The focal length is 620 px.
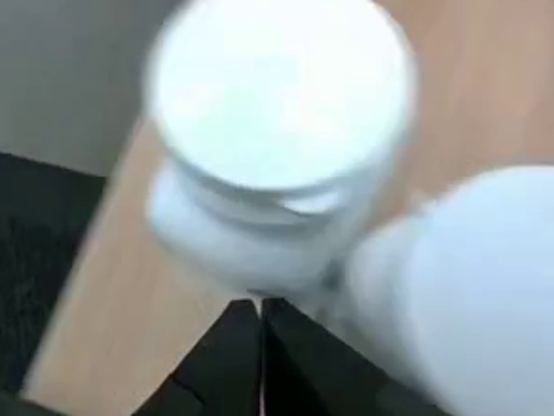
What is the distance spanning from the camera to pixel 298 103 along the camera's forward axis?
3.30 inches

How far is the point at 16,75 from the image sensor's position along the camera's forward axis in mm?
1293

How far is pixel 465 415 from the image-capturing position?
0.237 ft

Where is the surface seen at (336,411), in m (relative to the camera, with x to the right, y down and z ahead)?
(0.006, 0.022, 0.067)

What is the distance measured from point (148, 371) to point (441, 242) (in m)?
0.094

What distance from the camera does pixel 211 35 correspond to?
0.287ft

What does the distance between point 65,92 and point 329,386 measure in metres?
1.314

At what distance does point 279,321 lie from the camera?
0.310 feet

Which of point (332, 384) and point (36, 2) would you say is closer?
point (332, 384)

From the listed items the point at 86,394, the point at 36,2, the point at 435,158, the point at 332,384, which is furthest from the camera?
the point at 36,2

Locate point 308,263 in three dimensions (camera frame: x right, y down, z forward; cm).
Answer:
(0.5, 0.9, 9.7)

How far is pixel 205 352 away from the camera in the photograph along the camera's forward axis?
8.1 centimetres

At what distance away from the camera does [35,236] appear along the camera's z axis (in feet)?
1.926

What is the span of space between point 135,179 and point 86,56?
124.4 cm

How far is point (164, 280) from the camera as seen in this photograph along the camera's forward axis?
15.9 centimetres

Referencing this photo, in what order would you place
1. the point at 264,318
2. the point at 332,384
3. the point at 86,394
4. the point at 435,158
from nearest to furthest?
the point at 332,384
the point at 264,318
the point at 86,394
the point at 435,158

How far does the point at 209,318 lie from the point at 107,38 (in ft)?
4.227

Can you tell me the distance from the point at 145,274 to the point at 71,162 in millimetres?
1123

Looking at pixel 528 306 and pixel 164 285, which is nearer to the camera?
pixel 528 306

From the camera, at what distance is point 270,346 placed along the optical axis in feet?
0.292

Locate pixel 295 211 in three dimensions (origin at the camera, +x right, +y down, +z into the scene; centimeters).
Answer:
(0.2, 0.1, 8.3)
